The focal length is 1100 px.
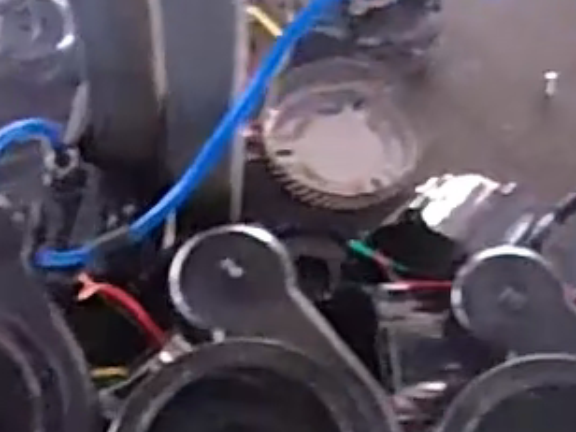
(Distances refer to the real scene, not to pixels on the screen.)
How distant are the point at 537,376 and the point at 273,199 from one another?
28.0 centimetres

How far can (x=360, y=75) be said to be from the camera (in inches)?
29.74

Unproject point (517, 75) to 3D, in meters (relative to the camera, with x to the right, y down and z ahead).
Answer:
(0.161, -0.098, 0.769)

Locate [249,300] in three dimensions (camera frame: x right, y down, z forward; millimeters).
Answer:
(-17, 37, 484)

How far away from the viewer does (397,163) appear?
2.452 ft

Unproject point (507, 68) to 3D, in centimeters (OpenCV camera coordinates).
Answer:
(15.5, -10.4, 77.0)

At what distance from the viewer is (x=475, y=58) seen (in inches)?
30.16

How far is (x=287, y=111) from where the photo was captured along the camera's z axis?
0.745 meters

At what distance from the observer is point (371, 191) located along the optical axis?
0.716 metres

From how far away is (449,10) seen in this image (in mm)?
776

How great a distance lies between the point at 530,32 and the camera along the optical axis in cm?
79.6

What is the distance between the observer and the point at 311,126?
2.442 ft

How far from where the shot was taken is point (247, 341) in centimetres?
47.2
